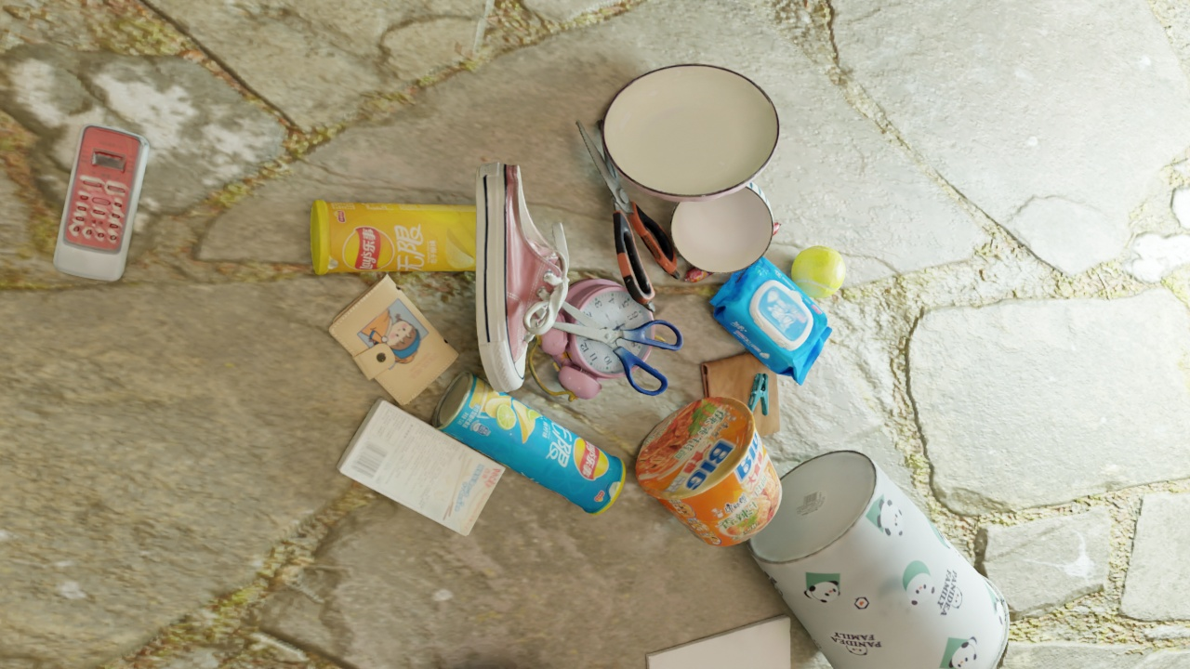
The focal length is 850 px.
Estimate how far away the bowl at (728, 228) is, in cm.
98.6
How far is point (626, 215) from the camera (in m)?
0.94
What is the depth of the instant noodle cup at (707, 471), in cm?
98.2
